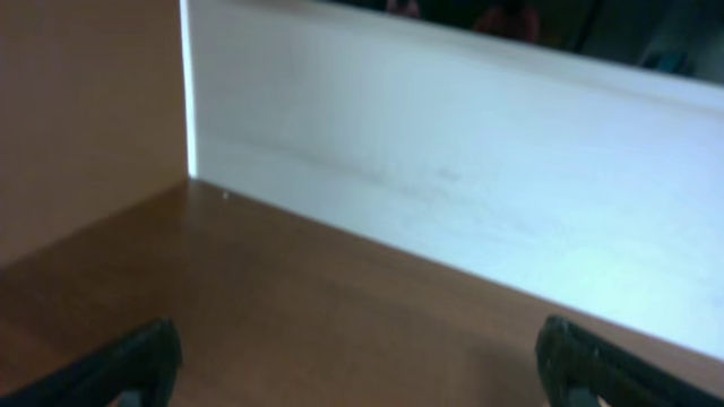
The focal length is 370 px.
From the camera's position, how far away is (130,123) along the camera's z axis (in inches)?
24.07

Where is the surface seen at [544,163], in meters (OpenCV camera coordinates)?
(0.284, -0.064, 0.571)

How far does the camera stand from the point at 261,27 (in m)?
0.623

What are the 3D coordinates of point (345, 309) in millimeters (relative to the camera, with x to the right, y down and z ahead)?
(-25, 153, 537)

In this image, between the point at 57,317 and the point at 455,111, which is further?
the point at 455,111

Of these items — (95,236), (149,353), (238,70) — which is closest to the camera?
(149,353)

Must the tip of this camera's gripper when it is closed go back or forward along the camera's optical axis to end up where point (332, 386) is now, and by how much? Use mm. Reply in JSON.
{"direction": "forward", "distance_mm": 328}

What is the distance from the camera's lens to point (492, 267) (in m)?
0.670

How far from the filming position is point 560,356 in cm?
8.5

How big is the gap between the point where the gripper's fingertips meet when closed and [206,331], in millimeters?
432

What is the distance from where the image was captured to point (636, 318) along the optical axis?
62.3cm

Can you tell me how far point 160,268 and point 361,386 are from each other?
0.339 m

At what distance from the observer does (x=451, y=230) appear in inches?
26.20

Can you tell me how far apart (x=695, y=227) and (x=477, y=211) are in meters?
0.310

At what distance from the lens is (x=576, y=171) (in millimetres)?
560

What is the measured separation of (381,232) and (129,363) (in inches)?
25.43

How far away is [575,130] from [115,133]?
0.717 m

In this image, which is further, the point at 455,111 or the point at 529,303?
the point at 529,303

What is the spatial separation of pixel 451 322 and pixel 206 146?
1.927 feet

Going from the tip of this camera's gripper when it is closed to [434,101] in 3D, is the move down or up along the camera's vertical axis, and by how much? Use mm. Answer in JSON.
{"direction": "up", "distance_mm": 199}

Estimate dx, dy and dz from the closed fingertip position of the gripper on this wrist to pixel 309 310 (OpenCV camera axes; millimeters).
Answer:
(-75, 117, 427)

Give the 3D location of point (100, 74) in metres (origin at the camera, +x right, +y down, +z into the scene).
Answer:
(-0.389, -0.194, 0.539)

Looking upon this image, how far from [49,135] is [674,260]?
36.89 inches

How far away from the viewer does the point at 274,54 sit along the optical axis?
0.636 metres

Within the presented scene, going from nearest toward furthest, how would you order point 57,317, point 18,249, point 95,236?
1. point 57,317
2. point 18,249
3. point 95,236

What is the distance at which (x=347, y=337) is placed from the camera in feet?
1.610

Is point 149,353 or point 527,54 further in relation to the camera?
point 527,54
